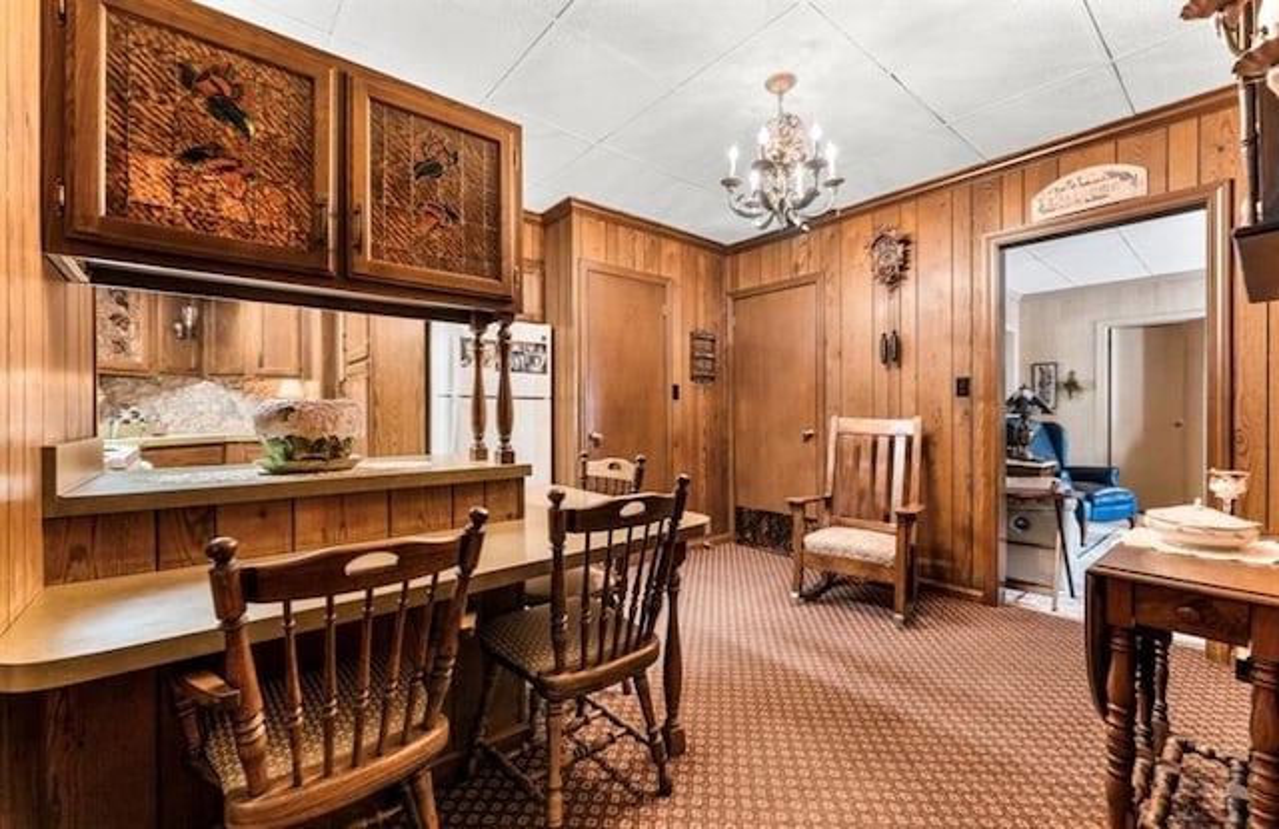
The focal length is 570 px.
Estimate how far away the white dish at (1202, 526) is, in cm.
153.8
